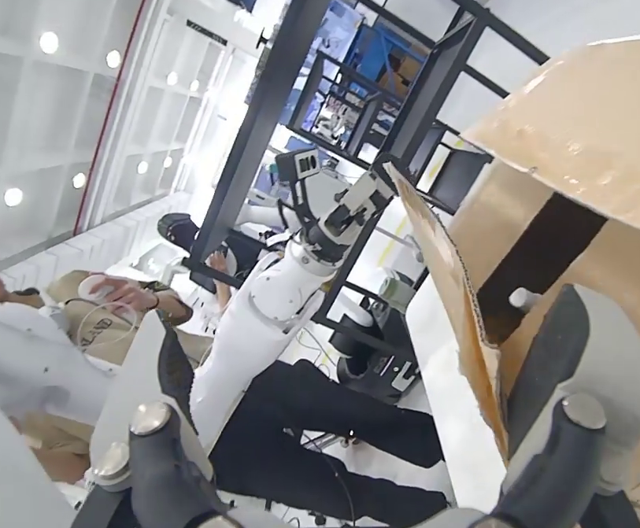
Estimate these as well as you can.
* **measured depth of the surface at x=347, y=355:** 1594 millimeters
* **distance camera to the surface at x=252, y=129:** 874 millimeters
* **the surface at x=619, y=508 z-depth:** 66 millimeters
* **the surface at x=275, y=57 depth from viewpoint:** 810 millimeters
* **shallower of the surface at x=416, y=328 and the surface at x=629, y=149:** The surface at x=629, y=149
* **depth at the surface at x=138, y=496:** 71 millimeters
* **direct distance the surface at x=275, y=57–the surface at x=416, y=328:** 626 millimeters
